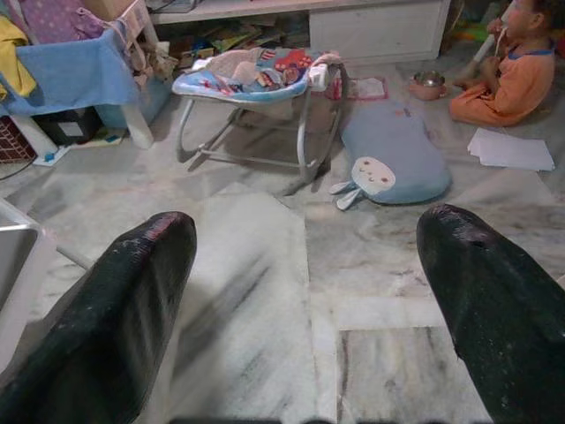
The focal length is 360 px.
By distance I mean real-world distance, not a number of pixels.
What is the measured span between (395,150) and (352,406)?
711mm

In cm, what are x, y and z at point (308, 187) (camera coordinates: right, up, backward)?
(7.6, 7.5, -112.7)

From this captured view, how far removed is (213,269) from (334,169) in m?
0.50

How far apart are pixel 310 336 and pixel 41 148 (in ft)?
3.98

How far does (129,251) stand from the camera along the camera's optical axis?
0.07 metres

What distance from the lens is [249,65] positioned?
1.28 m

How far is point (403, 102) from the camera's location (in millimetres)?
1380

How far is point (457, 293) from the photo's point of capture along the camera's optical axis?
81 millimetres

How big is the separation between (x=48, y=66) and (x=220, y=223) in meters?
0.71

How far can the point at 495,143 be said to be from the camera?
1.18m

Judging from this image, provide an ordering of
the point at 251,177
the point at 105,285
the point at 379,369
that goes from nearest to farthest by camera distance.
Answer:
1. the point at 105,285
2. the point at 379,369
3. the point at 251,177

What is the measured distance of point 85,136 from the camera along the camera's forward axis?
1.37 metres

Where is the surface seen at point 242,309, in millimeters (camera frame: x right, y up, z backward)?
(-102, -239, -883)

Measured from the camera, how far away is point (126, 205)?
115.6 centimetres

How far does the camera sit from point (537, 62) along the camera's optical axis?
3.431 feet

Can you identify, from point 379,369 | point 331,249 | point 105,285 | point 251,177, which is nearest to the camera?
point 105,285

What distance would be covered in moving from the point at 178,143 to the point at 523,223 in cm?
102.1

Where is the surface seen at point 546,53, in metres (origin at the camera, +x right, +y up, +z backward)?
(0.762, 0.459, -1.041)

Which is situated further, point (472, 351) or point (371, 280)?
point (371, 280)

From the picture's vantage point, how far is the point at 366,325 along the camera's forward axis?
0.83 meters

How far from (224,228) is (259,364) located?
402mm

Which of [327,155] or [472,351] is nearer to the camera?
[472,351]

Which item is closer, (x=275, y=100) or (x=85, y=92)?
(x=275, y=100)
